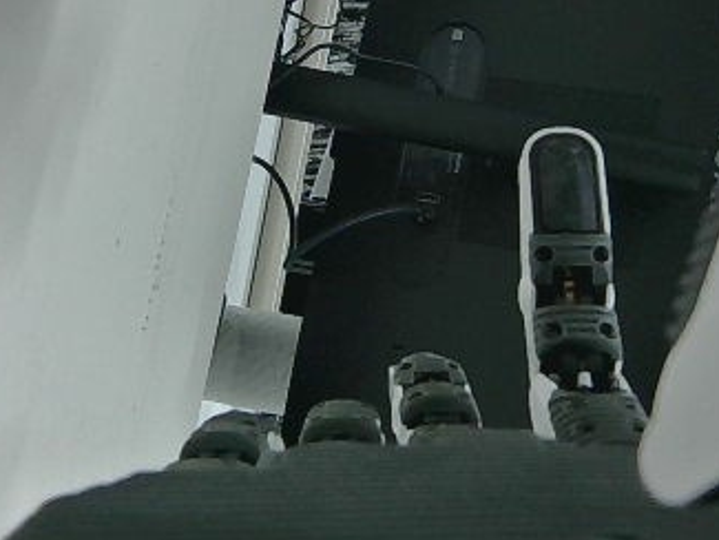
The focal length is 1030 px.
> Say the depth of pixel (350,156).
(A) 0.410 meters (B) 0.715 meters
B
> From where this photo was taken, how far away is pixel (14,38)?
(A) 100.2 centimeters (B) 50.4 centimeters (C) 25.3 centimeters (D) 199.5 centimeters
C
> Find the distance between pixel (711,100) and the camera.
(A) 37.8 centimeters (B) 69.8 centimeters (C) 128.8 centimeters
B
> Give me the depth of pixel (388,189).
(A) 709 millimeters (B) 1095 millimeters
A
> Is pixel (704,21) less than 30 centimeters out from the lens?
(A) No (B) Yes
A
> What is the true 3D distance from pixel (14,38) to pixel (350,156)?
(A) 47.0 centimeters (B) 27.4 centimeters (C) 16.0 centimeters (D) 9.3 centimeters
A
